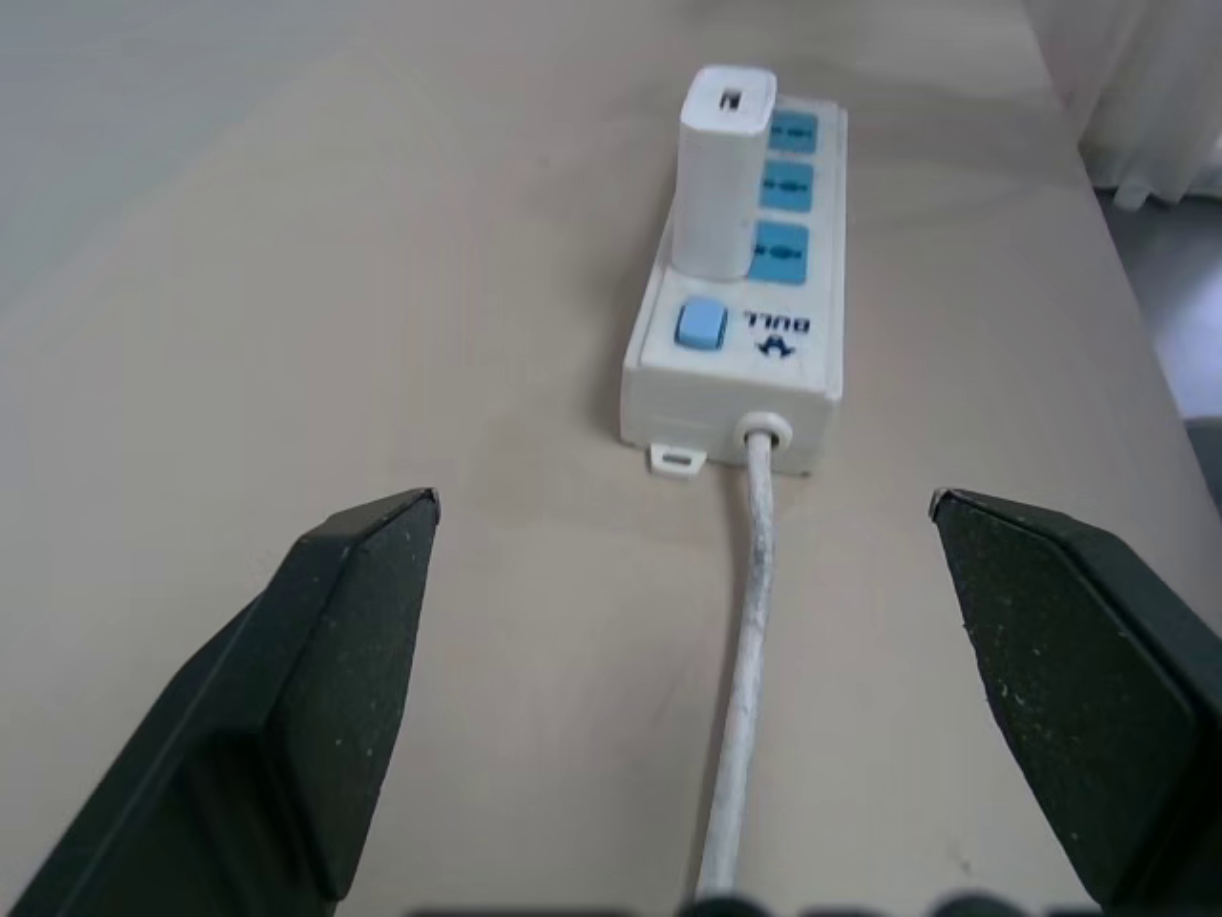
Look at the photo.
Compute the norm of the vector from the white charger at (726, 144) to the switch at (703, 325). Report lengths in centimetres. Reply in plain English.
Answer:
The distance separating the white charger at (726, 144) and the switch at (703, 325) is roughly 4.4cm.
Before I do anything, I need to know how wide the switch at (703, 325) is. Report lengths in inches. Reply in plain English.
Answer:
From the image, the width of the switch at (703, 325) is estimated at 0.5in.
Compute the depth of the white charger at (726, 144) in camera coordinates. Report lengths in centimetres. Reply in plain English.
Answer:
In this image, the depth of the white charger at (726, 144) is roughly 17.9cm.
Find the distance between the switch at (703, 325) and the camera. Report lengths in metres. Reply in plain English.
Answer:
The distance between the lens and the switch at (703, 325) is 0.195m.
